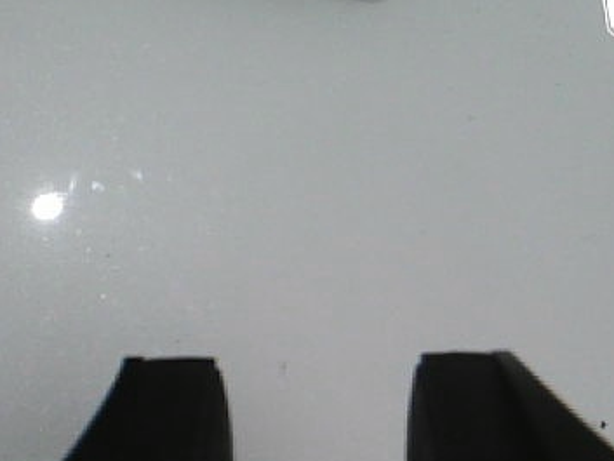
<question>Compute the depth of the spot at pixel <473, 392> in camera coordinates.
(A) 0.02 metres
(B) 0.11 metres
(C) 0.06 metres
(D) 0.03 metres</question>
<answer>(B) 0.11 metres</answer>
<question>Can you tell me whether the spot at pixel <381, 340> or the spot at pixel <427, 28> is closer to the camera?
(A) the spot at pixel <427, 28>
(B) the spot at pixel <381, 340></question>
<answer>(B) the spot at pixel <381, 340></answer>
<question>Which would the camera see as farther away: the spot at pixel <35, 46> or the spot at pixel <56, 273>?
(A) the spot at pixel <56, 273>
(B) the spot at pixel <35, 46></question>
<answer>(B) the spot at pixel <35, 46></answer>
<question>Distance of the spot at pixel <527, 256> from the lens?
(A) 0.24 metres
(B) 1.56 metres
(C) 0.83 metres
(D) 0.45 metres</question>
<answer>(D) 0.45 metres</answer>
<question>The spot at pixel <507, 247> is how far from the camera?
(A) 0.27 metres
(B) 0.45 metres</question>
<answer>(B) 0.45 metres</answer>
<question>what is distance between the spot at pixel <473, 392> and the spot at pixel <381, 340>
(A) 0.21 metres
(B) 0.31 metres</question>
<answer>(B) 0.31 metres</answer>
